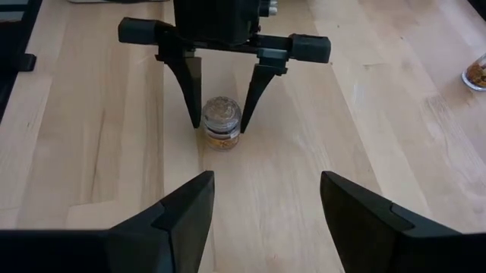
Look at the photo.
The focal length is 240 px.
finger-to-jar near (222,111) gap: 13.9 cm.
